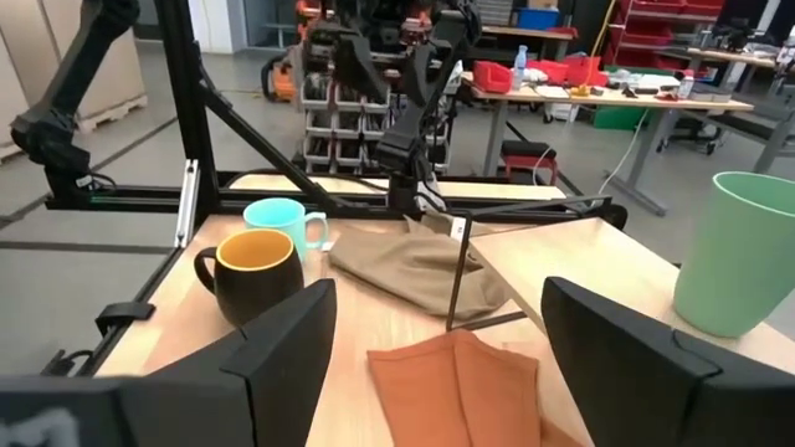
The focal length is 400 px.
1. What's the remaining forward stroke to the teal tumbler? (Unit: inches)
approx. 7 inches
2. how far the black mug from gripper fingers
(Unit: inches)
approx. 15 inches
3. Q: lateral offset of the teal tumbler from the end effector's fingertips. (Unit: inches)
10 inches to the right
